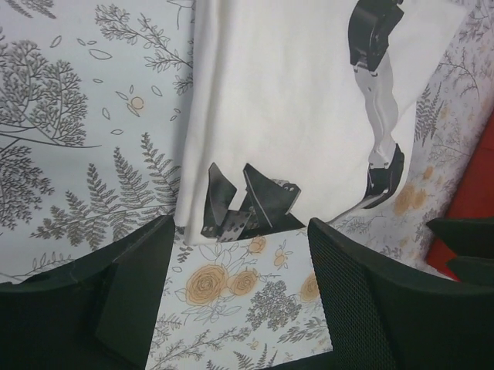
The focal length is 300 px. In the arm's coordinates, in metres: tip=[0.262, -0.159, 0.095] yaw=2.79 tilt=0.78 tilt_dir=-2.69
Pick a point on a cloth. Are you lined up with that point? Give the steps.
Cloth: at (279, 109)
Going straight down, the gripper lands at: (177, 182)
Offset right in the picture: about 0.072 m
Offset up in the picture: about 0.047 m
Picture right, in the arm's axes = (cos(yaw), sin(yaw)) = (cos(2.79), sin(2.79)) = (-0.939, 0.344)
Picture up, in the arm's axes = (-sin(yaw), cos(yaw)) = (-0.344, -0.939)
Move = offset right * picture right + offset up * picture up = 0.072 * (-0.939, 0.344) + 0.047 * (-0.344, -0.939) = (-0.084, -0.019) m
New position = tip + move = (0.262, -0.159) + (-0.084, -0.019) = (0.178, -0.178) m
Length of the move = sqrt((-0.084)^2 + (-0.019)^2) = 0.086 m
Lined up (within 0.02 m)? 0.086 >= 0.02, so no
